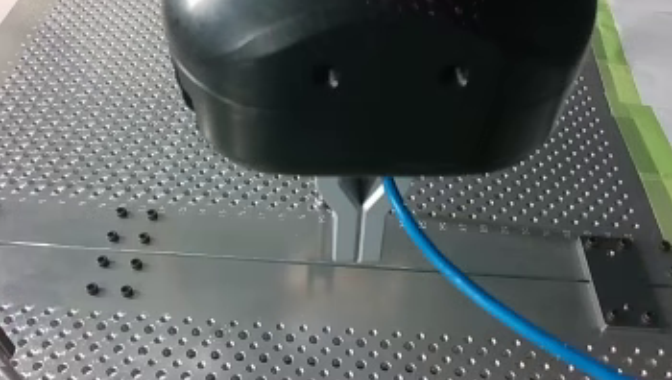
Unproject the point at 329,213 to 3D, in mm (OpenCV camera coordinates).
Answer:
(-7, 24, 582)

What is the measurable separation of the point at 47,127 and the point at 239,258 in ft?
0.95

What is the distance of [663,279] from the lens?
0.55 m

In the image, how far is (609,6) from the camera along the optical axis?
88.1cm

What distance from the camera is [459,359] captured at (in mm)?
478

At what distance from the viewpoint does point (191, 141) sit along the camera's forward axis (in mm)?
646

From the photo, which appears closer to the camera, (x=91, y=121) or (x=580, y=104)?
(x=91, y=121)

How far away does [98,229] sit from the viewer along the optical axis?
0.55 m

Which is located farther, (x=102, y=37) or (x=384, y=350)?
(x=102, y=37)

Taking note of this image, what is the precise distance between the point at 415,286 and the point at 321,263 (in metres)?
0.09

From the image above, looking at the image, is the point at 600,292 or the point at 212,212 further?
the point at 212,212

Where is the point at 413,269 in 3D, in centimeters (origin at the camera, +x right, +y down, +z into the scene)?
(7.2, 7.4, 54.1)

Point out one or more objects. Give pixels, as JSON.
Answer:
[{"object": "blue cable", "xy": [496, 309]}]

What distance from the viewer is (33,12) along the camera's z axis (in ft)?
2.64

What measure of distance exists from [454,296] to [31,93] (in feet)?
1.77

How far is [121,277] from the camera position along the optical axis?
0.52 meters

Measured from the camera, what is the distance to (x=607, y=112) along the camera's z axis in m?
0.71

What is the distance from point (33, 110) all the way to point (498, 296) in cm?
54.7
